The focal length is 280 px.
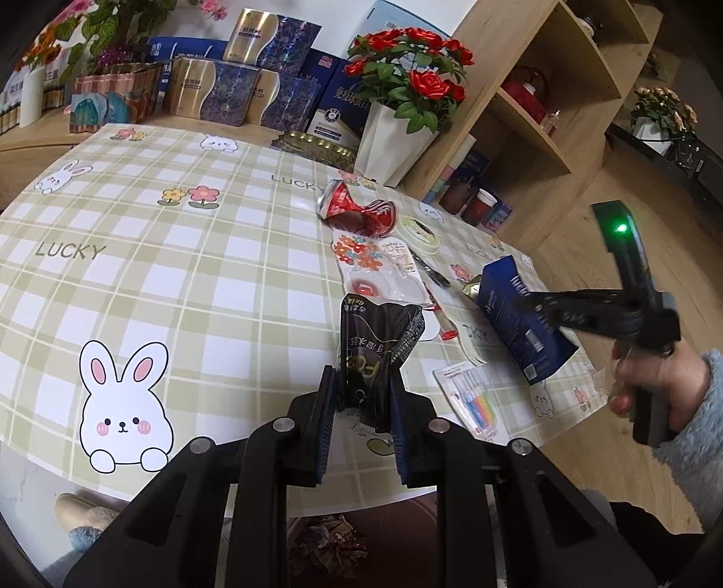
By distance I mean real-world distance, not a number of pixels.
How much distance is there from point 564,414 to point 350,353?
0.42 meters

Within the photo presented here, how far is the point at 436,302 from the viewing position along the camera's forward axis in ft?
1.11

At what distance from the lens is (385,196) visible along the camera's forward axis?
1.741ft

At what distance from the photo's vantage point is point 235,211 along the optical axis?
29.3cm

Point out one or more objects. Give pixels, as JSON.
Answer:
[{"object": "fuzzy grey-blue sleeve", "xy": [705, 434]}]

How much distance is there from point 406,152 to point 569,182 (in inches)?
22.48

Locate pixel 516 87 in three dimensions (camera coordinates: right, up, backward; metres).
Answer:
(0.503, 0.685, -0.585)

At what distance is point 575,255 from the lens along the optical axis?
0.71m

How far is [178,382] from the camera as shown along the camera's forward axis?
152mm

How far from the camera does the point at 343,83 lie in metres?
0.60

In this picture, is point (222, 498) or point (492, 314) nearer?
point (222, 498)

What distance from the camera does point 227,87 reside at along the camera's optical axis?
18.53 inches

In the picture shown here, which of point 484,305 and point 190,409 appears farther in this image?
point 484,305

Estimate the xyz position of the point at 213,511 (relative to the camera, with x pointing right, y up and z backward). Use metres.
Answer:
(-0.036, -0.051, -0.046)

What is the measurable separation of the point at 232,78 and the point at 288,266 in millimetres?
582

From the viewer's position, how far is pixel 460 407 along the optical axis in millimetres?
244

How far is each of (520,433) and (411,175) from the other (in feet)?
2.10

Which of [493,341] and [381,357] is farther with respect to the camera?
[493,341]
